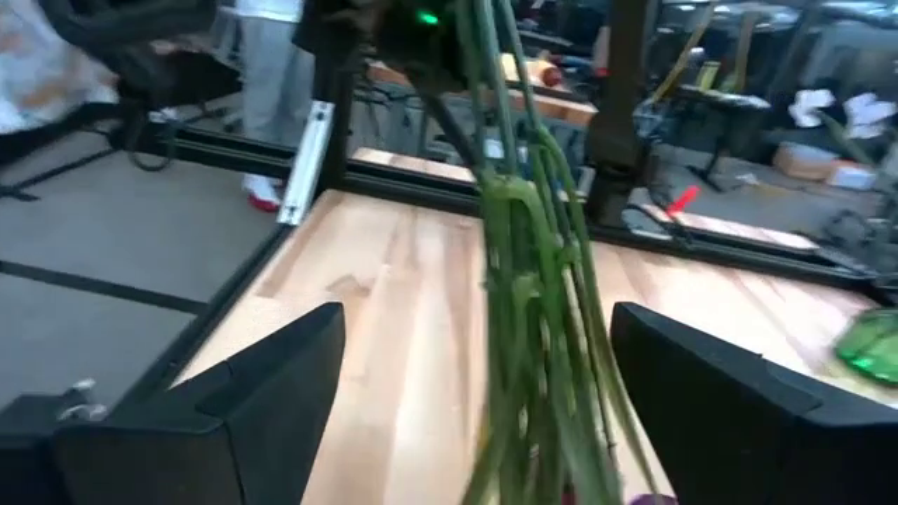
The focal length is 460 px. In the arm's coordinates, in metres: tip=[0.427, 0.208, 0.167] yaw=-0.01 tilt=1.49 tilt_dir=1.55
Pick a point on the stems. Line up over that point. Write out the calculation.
Stems: pixel (533, 281)
Going straight down, the gripper lands at: (490, 324)
Gap right in the image ≈ 0.007 m
Gap up in the image ≈ -0.002 m
Image right, in the arm's axes = (cos(yaw), sin(yaw)) = (cos(-0.01), sin(-0.01)) = (1.000, -0.010)
Image up, in the arm's axes = (-sin(yaw), cos(yaw)) = (0.010, 1.000)
Move = gap right * image right + gap up * image up = 0.007 * (1.000, -0.010) + (-0.002) * (0.010, 1.000) = (0.007, -0.002) m
New position = tip + move = (0.427, 0.208) + (0.007, -0.002) = (0.434, 0.206) m
Length of the move = sqrt(0.007^2 + (-0.002)^2) = 0.007 m
Lined up already (within 0.02 m)? 0.007 < 0.02, so yes
